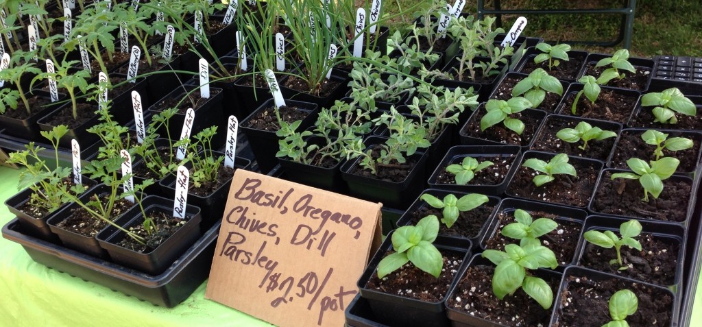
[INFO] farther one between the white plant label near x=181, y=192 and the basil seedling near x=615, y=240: the white plant label
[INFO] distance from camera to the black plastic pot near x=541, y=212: 791 millimeters
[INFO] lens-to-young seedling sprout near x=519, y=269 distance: 680 millimeters
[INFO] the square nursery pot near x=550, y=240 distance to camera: 762 millimeters
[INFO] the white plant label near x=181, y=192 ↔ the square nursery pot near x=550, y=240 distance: 375 millimeters
